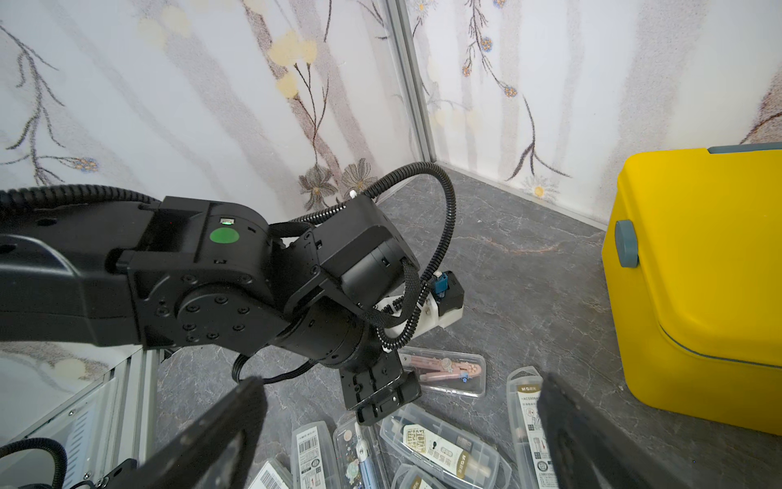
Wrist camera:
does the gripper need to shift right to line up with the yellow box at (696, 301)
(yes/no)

Yes.

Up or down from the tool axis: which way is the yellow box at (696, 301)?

Shift down.

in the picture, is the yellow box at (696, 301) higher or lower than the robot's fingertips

In the picture, the yellow box at (696, 301) appears higher than the robot's fingertips.

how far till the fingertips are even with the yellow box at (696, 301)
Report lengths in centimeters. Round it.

Close to 10 centimeters.

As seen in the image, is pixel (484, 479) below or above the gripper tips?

In the image, pixel (484, 479) is below the gripper tips.

